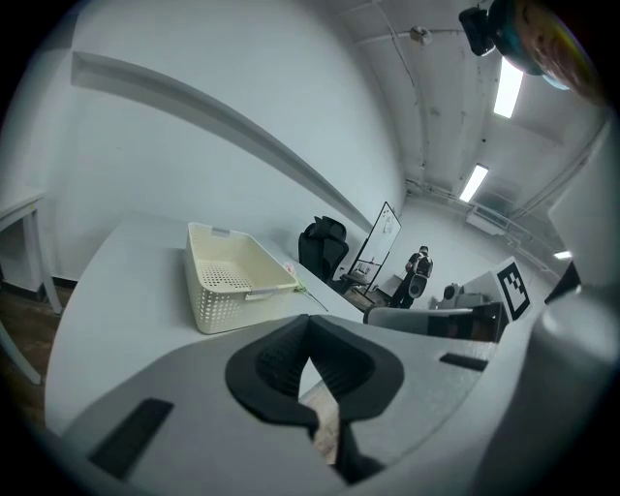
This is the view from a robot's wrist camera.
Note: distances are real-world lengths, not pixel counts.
Point (x=341, y=211) and point (x=335, y=268) are 0.94 m apart.
The depth of point (x=419, y=147) exceeds that of point (x=308, y=148) by 0.77 m.
Point (x=333, y=232) is at a depth of 1.38 m.
